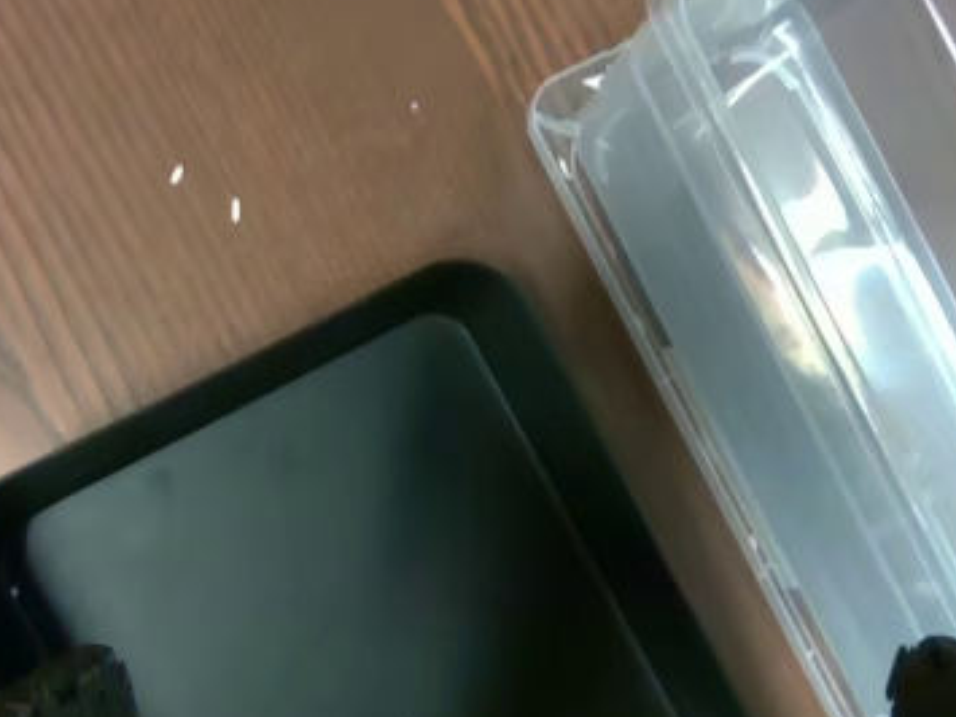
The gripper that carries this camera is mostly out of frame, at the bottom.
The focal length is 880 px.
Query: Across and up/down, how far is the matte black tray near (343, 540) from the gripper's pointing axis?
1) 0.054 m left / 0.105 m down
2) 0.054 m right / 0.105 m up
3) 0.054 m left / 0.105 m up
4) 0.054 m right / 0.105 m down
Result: 1)
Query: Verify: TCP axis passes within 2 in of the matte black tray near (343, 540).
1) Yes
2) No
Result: 2)
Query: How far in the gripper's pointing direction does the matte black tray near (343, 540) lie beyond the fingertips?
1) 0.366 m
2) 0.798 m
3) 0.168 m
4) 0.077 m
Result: 3)
